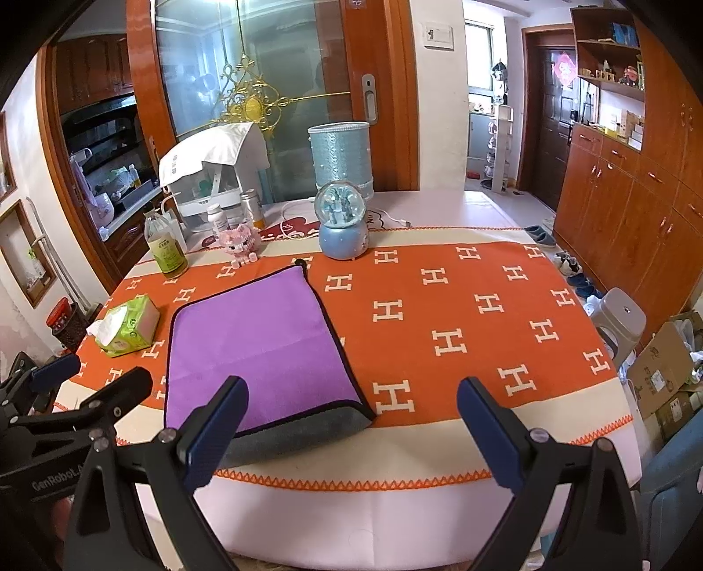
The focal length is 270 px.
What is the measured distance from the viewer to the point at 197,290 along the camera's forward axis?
1.711ft

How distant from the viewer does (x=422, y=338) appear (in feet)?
1.25

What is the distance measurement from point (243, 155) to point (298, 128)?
0.21m

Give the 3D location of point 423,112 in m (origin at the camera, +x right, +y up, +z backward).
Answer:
(0.206, 0.553, -0.623)

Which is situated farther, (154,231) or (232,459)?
(154,231)

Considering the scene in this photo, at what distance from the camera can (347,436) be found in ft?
0.94

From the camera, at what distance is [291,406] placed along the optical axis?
31.7 centimetres

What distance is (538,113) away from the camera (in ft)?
6.29

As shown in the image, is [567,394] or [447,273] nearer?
[567,394]

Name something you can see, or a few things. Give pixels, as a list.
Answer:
- grey stool [617,323]

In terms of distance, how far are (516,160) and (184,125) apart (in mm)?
3279

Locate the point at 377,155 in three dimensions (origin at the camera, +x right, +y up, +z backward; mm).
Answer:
(76, 447, -732)

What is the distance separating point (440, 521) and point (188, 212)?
0.91m

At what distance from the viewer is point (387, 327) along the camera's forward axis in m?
0.40

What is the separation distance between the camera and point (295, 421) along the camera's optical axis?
284mm

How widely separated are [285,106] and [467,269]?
69.4 centimetres

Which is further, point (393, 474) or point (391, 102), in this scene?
point (391, 102)

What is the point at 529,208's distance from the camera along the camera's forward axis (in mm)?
2264
